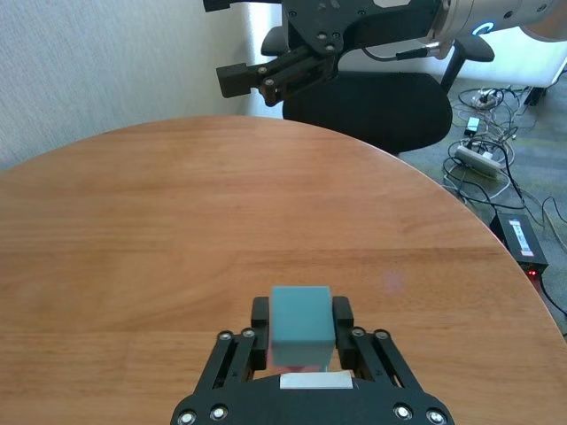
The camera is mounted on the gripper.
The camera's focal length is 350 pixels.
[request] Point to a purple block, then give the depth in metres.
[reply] not visible
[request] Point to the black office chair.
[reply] (372, 101)
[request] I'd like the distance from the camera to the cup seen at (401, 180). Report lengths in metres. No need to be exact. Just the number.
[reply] cup not found
